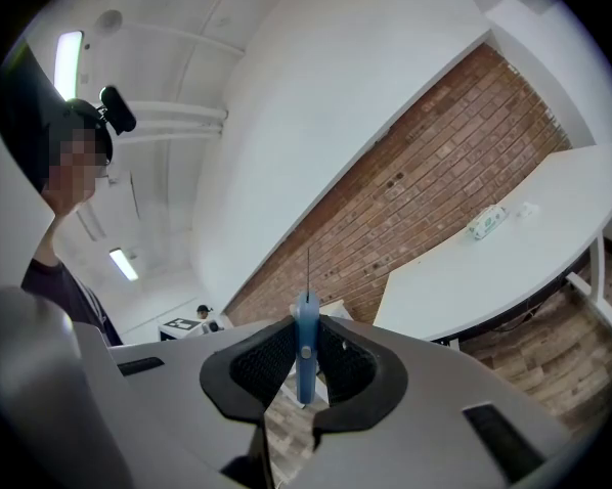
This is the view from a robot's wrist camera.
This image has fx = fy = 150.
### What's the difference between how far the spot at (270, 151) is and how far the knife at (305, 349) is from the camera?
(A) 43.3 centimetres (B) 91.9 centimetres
(B) 91.9 centimetres

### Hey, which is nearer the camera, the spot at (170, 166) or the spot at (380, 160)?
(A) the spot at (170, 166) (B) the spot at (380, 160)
(B) the spot at (380, 160)

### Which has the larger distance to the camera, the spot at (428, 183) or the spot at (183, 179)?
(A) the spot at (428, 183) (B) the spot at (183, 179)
(B) the spot at (183, 179)

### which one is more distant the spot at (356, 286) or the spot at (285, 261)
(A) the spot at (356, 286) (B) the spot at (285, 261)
(B) the spot at (285, 261)

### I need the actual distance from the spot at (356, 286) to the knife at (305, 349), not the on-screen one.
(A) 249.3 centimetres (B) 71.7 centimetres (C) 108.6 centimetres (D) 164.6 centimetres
(C) 108.6 centimetres

